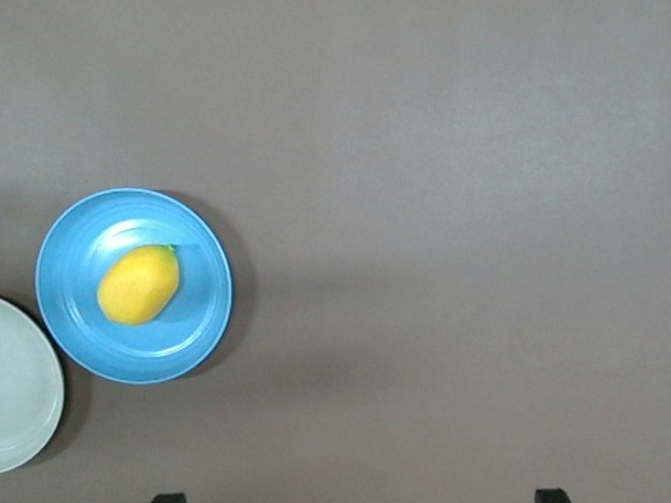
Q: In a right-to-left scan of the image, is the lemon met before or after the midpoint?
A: after
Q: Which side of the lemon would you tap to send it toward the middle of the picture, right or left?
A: left
